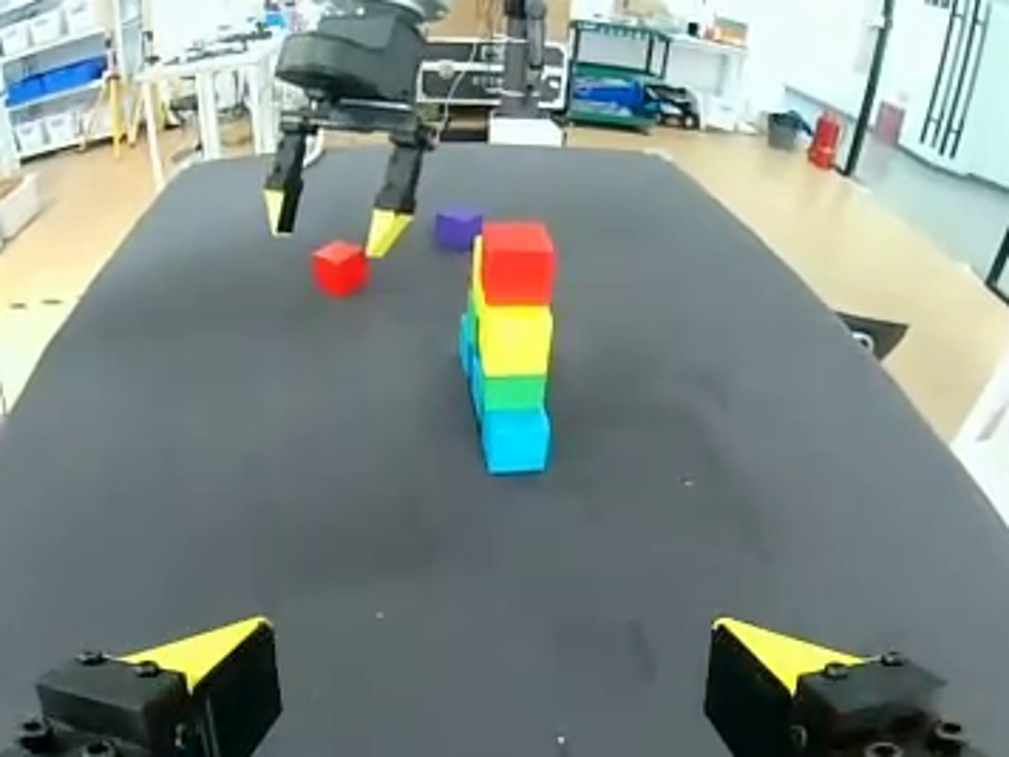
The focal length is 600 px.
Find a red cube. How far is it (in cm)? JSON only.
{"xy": [517, 248], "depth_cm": 25.7}
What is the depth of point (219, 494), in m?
0.29
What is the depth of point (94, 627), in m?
0.22
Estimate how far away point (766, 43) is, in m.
3.78
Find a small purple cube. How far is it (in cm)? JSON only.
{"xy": [454, 225], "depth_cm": 49.7}
